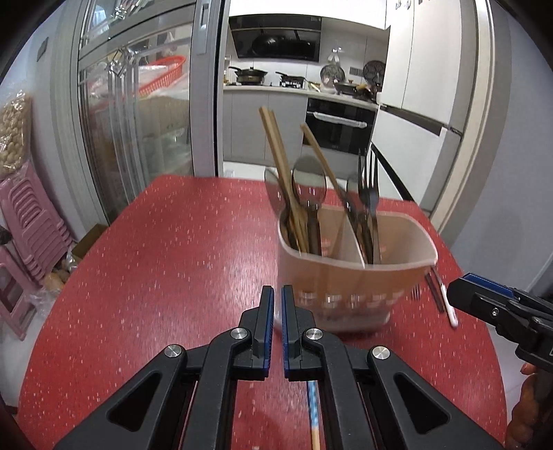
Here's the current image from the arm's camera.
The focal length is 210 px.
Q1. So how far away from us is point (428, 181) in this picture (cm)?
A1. 51.0

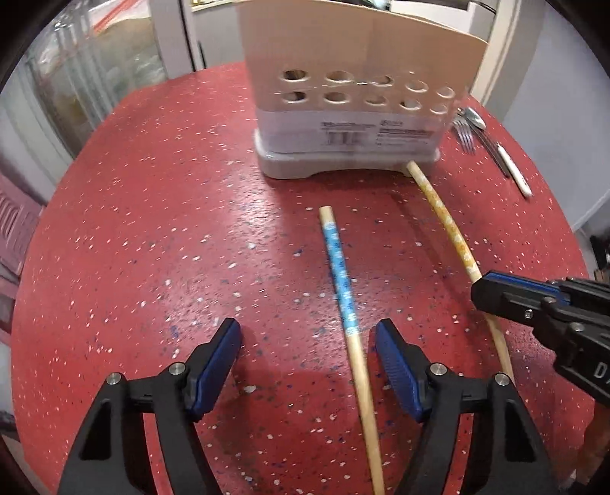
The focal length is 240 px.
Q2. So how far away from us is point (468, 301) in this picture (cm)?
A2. 12.8

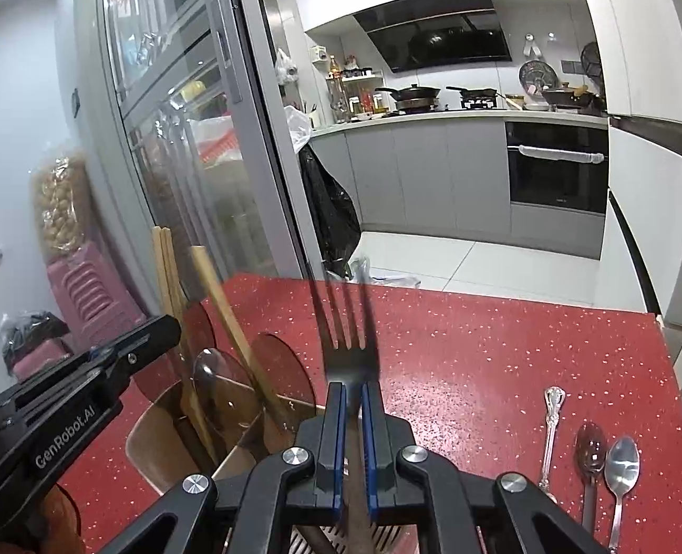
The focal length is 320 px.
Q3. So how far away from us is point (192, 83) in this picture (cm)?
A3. 52.8

